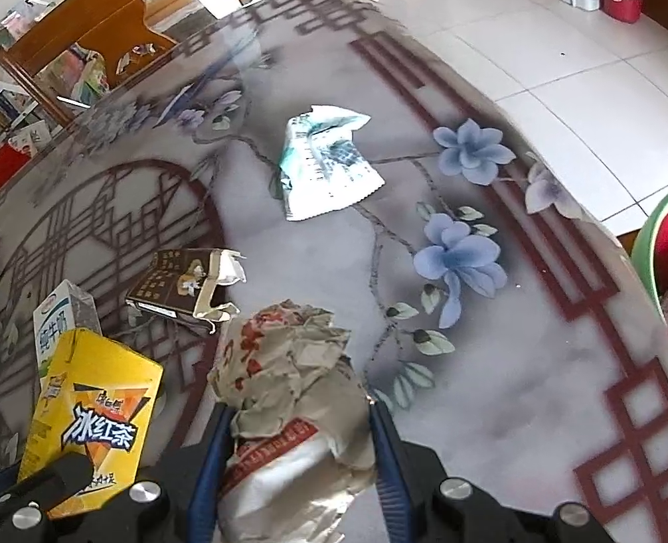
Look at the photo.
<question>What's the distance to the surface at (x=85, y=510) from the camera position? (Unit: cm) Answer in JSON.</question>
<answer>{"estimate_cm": 14.6}</answer>
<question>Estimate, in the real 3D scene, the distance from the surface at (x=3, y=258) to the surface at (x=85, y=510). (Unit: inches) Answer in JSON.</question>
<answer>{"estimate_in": 19.4}</answer>
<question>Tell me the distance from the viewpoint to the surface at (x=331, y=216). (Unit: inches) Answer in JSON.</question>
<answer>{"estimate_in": 11.1}</answer>
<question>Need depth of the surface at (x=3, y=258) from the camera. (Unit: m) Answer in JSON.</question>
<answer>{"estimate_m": 0.453}</answer>
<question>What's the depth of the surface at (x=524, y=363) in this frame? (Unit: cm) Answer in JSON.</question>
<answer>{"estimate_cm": 19.6}</answer>
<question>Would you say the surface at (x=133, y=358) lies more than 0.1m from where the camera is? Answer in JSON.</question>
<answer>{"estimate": true}</answer>
